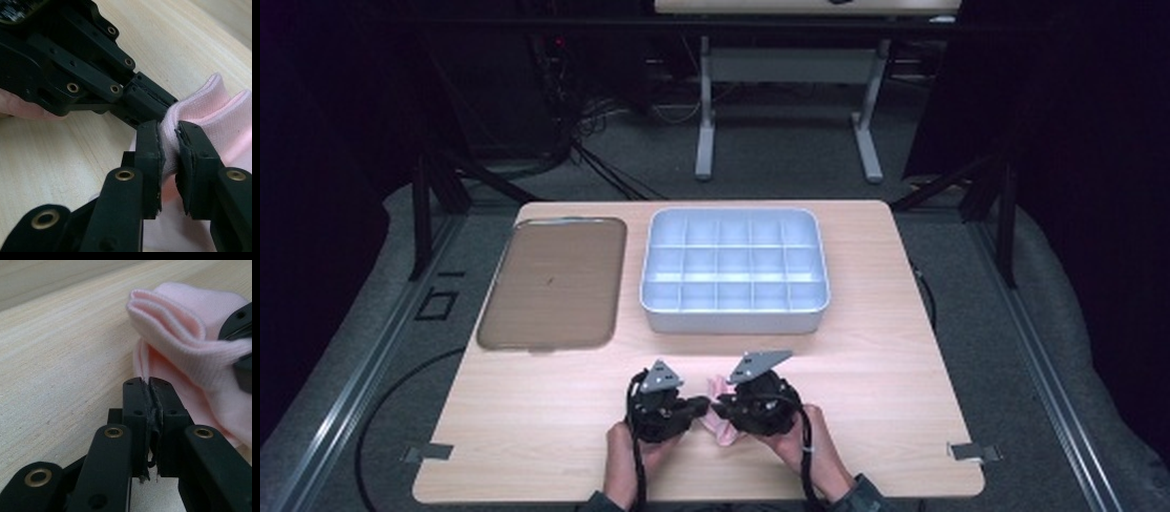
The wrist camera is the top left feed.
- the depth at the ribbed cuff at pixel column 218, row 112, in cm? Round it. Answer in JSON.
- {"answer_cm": 9}
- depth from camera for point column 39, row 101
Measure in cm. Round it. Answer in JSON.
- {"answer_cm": 11}
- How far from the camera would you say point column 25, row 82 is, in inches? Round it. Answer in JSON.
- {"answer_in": 4}
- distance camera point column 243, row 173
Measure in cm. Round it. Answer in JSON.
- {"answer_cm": 7}
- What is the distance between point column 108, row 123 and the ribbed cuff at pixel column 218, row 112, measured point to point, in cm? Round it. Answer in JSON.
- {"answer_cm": 9}
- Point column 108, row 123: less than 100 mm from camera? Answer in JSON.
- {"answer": false}
